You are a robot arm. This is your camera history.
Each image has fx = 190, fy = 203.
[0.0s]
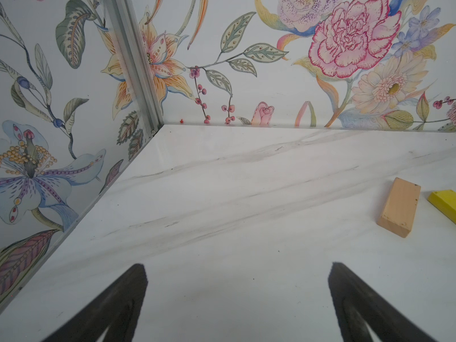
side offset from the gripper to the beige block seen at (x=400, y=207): Right 197 millimetres.
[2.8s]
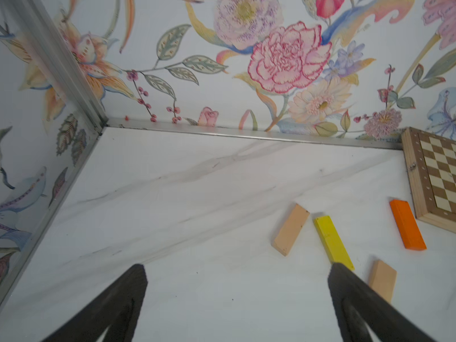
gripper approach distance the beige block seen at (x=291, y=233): 185 millimetres.
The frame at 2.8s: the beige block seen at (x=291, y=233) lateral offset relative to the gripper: Right 92 millimetres.
